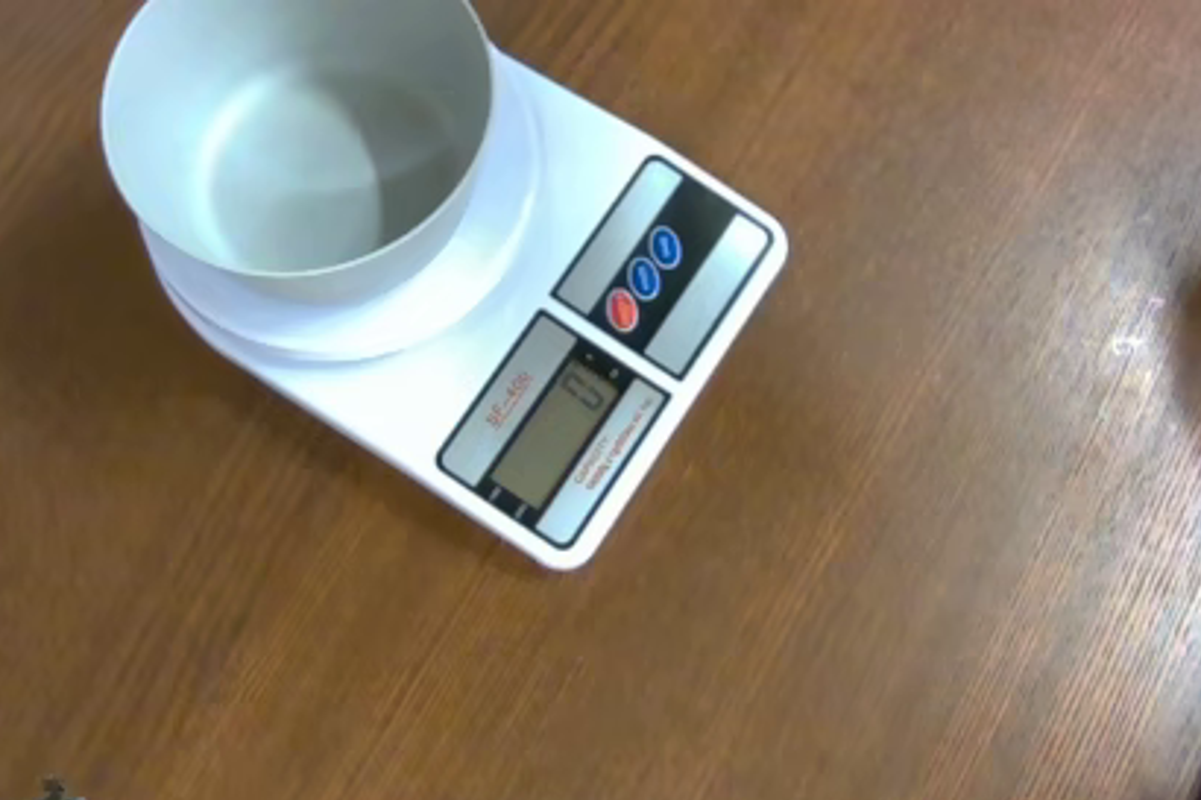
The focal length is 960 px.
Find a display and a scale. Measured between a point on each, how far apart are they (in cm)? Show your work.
Display: pixel (578, 405), depth ≈ 33.2 cm
Scale: pixel (511, 376), depth ≈ 33.1 cm
Difference across the image ≈ 2.5 cm
Depth difference = 33.2 - 33.1 = 0.1 cm
Total distance = √(difference across the image² + depth difference²) = √(2.5² + 0.1²) = 2.5 cm
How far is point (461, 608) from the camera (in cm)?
33.6
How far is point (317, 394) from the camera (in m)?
0.329
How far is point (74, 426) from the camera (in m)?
0.355
